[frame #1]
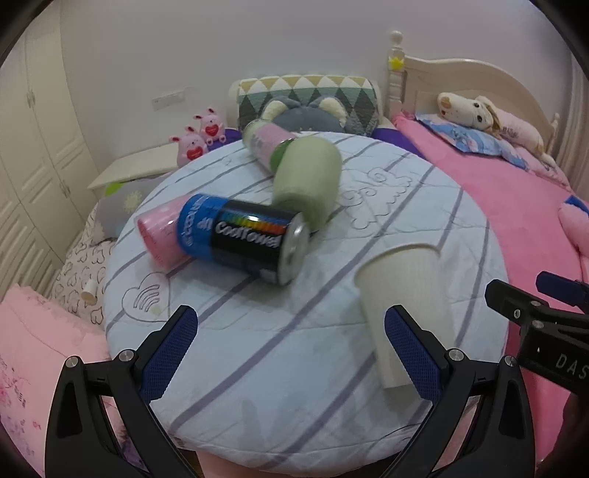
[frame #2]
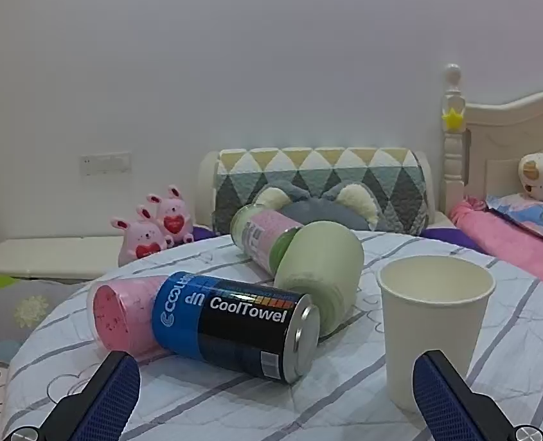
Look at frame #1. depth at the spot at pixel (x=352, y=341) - 15.9 centimeters
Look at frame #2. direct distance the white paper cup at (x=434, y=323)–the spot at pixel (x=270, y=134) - 121.8 centimeters
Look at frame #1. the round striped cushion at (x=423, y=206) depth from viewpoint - 26.2 centimeters
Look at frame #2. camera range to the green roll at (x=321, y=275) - 30.4 centimeters
